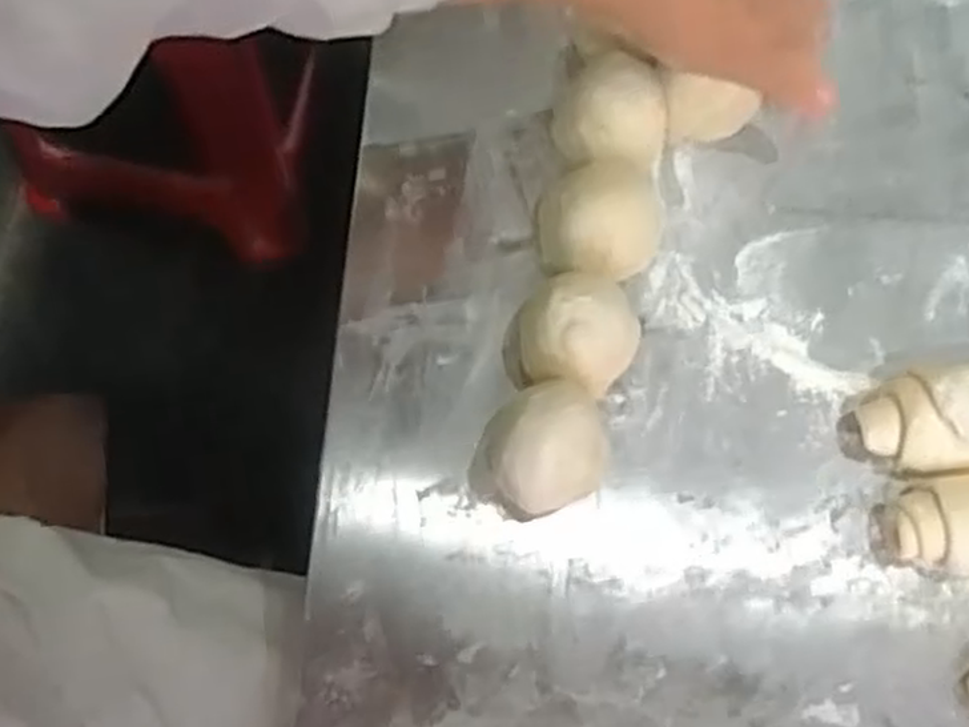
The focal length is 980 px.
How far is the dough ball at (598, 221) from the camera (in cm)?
46.9
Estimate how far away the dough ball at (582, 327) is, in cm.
45.5
